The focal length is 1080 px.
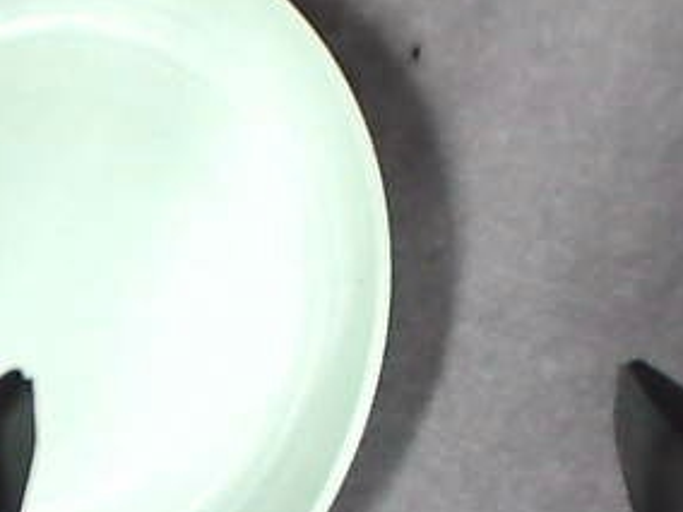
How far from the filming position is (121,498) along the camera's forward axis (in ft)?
0.893

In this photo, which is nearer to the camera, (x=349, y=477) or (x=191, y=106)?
(x=349, y=477)

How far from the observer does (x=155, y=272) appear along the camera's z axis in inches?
11.04

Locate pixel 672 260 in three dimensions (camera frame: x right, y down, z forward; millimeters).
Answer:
(77, 1, 257)

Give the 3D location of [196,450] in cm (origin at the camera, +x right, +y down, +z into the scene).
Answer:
(-3.5, 4.7, 27.0)

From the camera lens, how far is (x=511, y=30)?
275mm

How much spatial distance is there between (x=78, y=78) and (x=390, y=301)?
107mm

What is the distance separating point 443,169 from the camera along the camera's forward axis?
0.273 m

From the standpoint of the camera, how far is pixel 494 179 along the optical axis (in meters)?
0.270

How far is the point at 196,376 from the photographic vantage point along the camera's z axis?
10.76 inches

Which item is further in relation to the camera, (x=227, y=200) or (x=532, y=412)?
(x=227, y=200)

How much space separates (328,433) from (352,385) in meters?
0.012

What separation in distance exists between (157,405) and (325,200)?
0.217ft

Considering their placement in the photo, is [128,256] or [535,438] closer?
[535,438]

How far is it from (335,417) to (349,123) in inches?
2.65

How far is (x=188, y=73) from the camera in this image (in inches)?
11.30

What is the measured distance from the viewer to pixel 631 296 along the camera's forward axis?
258 millimetres

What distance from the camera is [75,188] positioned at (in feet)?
0.949

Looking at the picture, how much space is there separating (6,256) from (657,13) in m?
0.180

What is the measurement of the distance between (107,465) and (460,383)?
8.9 centimetres

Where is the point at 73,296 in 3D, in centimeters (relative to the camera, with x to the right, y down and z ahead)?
(-7.0, 1.1, 28.4)
